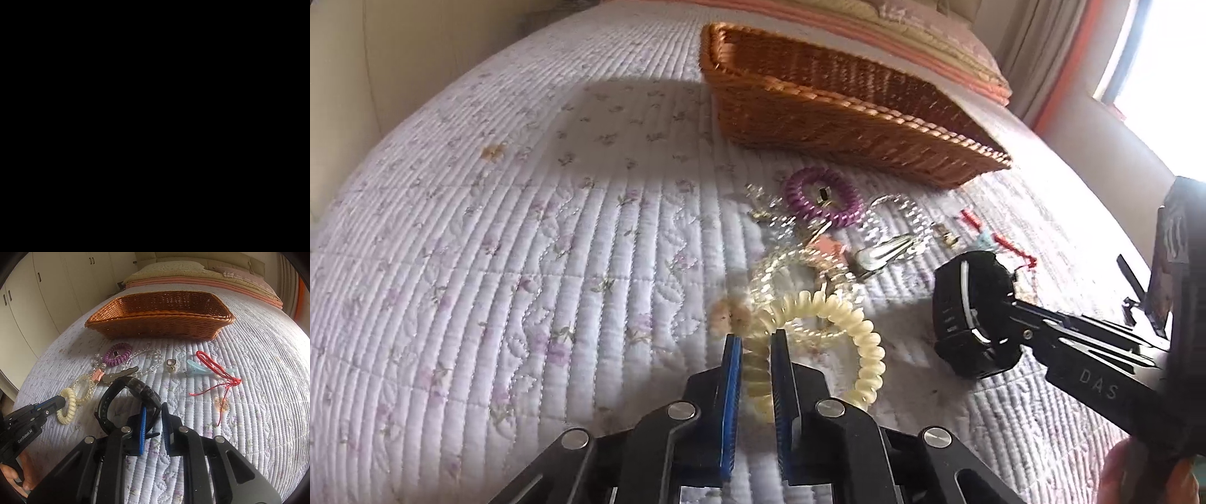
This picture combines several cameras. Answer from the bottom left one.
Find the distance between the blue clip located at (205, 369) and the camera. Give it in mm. 155 mm, roughly.
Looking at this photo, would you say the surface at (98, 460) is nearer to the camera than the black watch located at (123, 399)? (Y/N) Y
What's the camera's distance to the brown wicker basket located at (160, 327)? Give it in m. About 0.19 m.
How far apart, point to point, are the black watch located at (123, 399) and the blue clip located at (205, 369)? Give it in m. Roughly 0.12 m.
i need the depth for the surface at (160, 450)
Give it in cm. The camera is 11 cm from the surface at (160, 450).
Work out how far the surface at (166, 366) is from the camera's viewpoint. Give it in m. Roughly 0.18 m.
